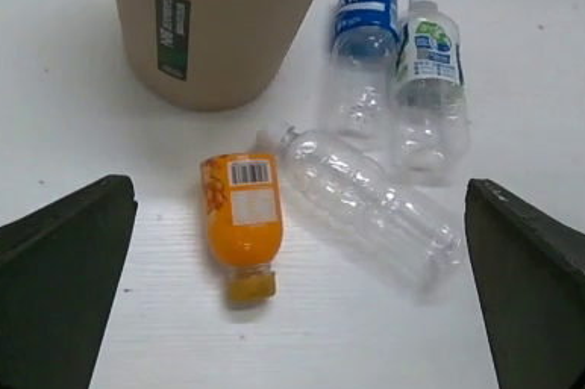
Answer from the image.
Question: Could you estimate how far the white-green bottle at (x=431, y=136) is from the camera? (in cm)
Answer: 62.0

Question: the orange bottle at (x=240, y=182) how wide
(in cm)
Answer: 6.0

Question: Guess the length of the orange bottle at (x=240, y=182). (in cm)
Answer: 11.8

Question: Measure the orange bottle at (x=240, y=182) to the white-green bottle at (x=431, y=136), straight line. (in cm)
Answer: 23.4

